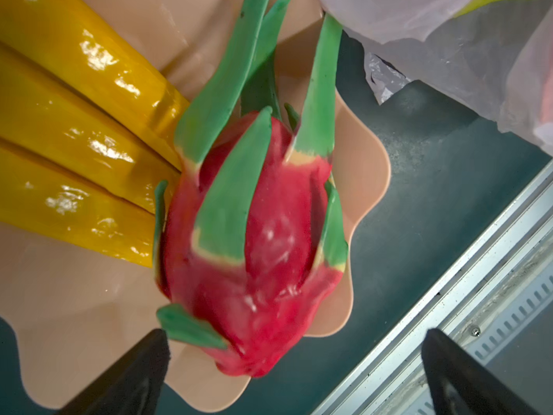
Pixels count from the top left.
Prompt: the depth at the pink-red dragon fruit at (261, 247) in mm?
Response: 107

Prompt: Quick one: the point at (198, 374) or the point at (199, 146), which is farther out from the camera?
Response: point at (198, 374)

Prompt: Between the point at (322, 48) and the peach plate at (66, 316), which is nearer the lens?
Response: point at (322, 48)

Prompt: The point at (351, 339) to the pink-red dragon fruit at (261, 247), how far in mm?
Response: 205

